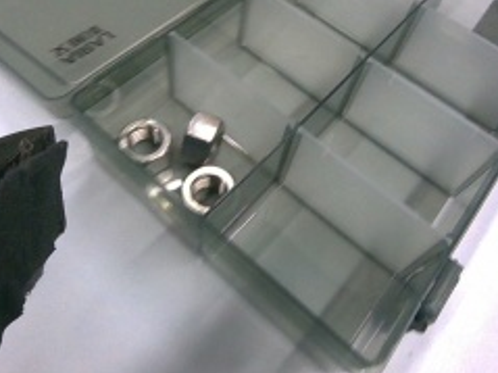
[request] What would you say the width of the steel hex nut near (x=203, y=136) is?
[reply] 1.4 cm
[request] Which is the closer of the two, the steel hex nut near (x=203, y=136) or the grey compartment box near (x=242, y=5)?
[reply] the steel hex nut
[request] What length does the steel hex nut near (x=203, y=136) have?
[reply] 2.2 cm
